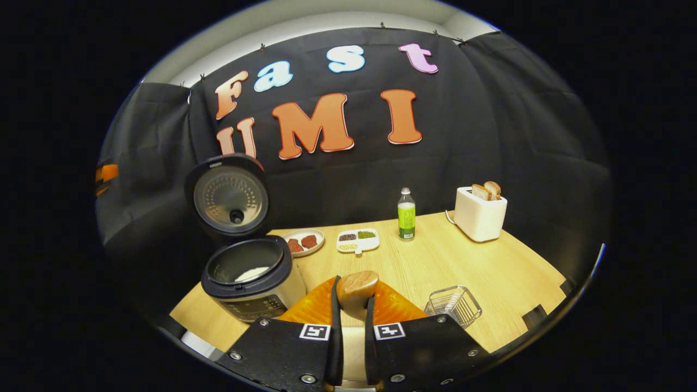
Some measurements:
Question: So is the wooden spoon located at x=357, y=291 further from the camera than 5.3 centimetres, would you say?
Answer: Yes

Question: Compare the depth of the spot at pixel x=321, y=246 and the rice cooker located at x=251, y=282; which is closer to the camera?
Answer: The rice cooker located at x=251, y=282

Question: between the spot at pixel x=248, y=245 and the spot at pixel x=304, y=195 which is further from camera
Answer: The spot at pixel x=304, y=195

Question: I'm trying to figure out if the spot at pixel x=370, y=184 or the spot at pixel x=271, y=258 is closer to the camera. Which?
Answer: The spot at pixel x=271, y=258

Question: From this vantage point, how far off is the spot at pixel x=427, y=207?
Answer: 75.0 centimetres

Question: I want to know how far the spot at pixel x=210, y=153 is from the camera.
Answer: 71.7 centimetres

